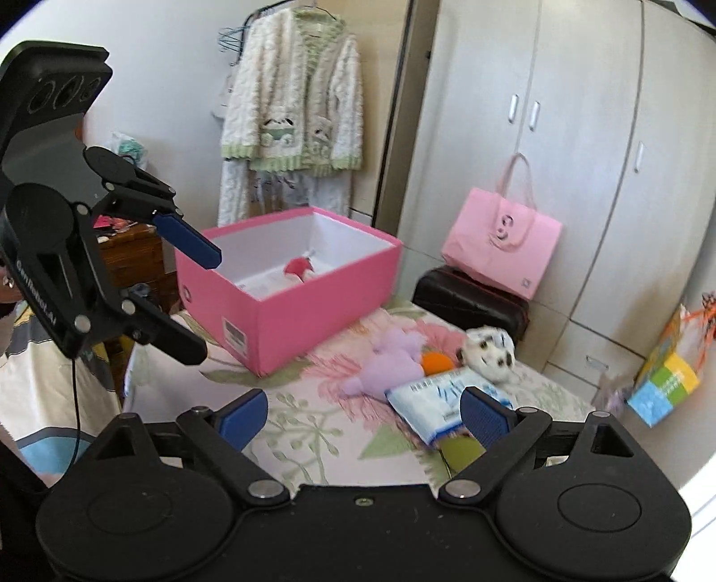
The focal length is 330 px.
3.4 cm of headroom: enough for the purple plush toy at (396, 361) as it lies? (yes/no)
No.

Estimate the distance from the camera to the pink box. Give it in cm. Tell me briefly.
Roughly 42.1 cm.

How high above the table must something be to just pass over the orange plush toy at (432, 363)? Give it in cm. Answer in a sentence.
Its top is 3.9 cm up.

